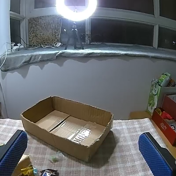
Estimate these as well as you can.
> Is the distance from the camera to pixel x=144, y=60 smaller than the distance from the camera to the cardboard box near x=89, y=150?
Nope.
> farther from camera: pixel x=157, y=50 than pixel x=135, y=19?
Nope.
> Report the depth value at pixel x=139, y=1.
136.1 centimetres.
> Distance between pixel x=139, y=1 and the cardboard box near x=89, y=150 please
175.3 centimetres.
